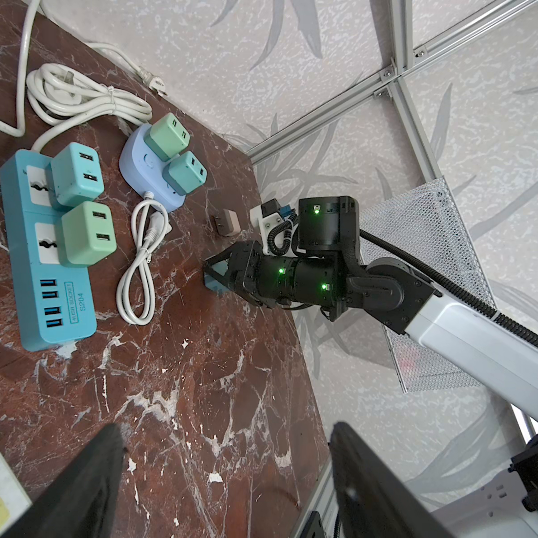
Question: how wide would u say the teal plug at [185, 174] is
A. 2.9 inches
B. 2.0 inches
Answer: B.

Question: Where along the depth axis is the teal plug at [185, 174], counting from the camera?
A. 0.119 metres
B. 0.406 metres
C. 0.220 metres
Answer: B.

